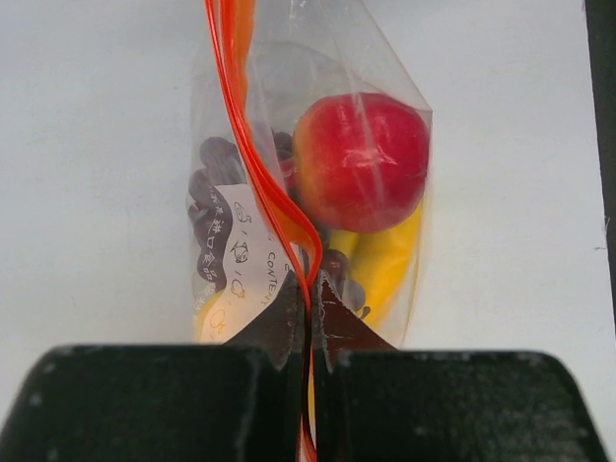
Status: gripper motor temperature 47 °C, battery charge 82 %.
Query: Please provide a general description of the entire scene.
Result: A transparent bag containing a round red item, dark grape-like items and something yellow rests on a white surface. A bright orange strip runs down across the bag, and the dark jaws of a gripper are visible at the bottom of the view.
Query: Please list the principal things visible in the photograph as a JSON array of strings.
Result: ["transparent bag", "round red fruit", "yellow fruit", "dark grapes", "label with printed text", "orange strip", "black gripper", "white surface"]
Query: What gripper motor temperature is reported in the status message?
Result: 47 °C
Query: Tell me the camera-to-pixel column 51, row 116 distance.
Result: 34.5cm
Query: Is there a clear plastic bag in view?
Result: Yes, a clear plastic bag is in view.
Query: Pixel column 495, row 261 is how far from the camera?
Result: 27.0cm
